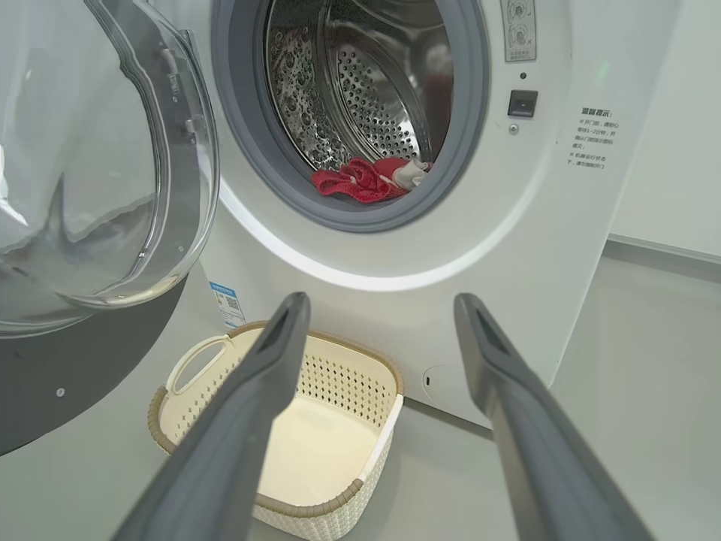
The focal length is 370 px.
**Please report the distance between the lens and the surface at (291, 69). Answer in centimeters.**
67.7 centimeters

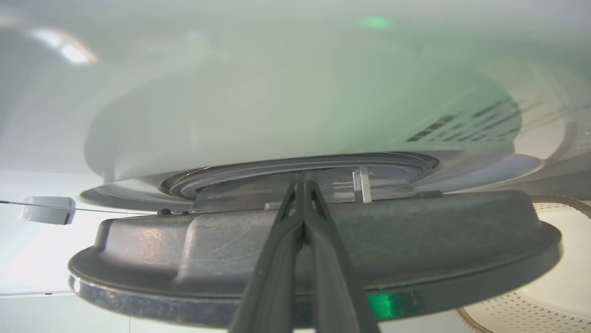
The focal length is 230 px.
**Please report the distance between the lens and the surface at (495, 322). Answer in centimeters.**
37.7 centimeters

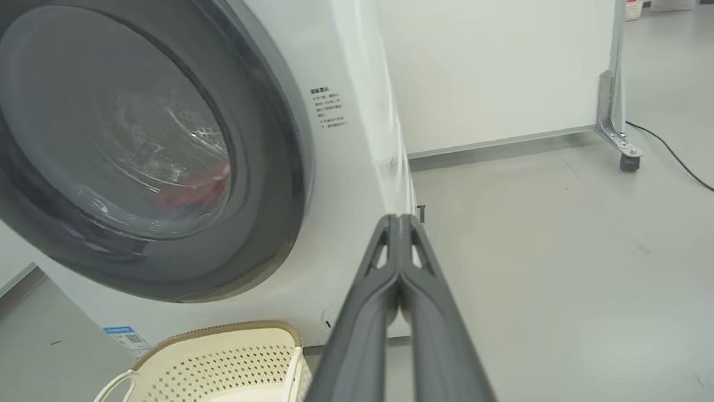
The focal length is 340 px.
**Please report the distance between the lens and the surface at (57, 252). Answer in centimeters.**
46.6 centimeters

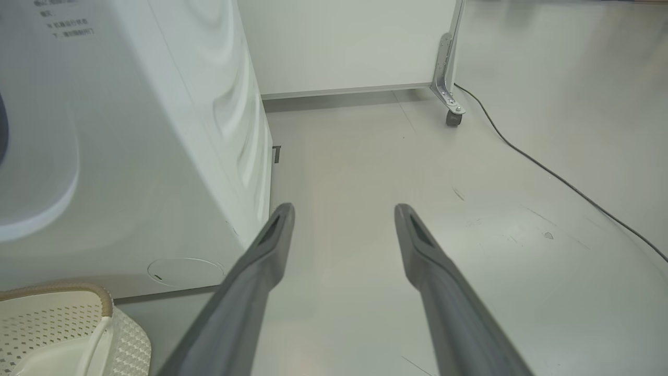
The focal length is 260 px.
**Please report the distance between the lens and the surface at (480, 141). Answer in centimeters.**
70.2 centimeters

